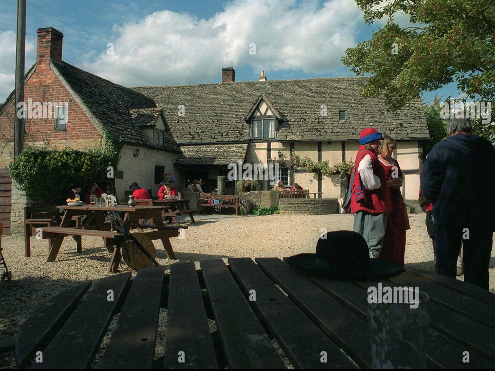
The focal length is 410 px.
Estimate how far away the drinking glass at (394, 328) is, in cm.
98.3
